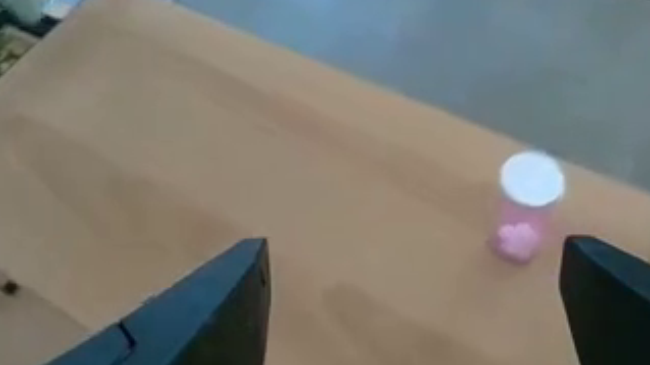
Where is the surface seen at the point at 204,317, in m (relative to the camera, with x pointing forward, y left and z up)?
(0.077, 0.014, -0.015)

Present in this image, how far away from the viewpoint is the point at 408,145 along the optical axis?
0.36m

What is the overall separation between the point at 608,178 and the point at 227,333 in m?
0.30

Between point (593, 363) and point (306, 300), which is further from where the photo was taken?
point (306, 300)

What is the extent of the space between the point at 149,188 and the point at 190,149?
0.03 meters

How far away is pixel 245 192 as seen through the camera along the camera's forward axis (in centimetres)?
35.9

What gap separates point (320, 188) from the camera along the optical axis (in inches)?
13.99

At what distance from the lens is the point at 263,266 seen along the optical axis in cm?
9.9

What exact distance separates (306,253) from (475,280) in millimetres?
84

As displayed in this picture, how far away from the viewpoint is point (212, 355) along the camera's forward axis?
77 millimetres

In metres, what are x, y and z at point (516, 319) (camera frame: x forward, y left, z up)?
(0.307, -0.090, -0.063)

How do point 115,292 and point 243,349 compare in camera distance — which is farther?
point 115,292

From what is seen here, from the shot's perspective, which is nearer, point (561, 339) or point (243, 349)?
point (243, 349)

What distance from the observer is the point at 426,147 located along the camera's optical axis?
14.24 inches

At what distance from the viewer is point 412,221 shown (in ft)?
1.11

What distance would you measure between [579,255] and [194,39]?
363 mm

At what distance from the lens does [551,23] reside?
170.3cm

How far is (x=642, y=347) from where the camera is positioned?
80 mm

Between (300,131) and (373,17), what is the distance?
1480mm

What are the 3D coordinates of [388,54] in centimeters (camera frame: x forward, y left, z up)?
(170.5, -16.7, 33.6)

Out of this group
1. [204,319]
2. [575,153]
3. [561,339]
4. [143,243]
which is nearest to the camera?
[204,319]

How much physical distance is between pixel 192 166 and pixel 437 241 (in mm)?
141

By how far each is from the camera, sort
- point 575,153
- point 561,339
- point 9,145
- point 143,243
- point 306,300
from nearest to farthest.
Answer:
point 561,339 < point 306,300 < point 143,243 < point 9,145 < point 575,153
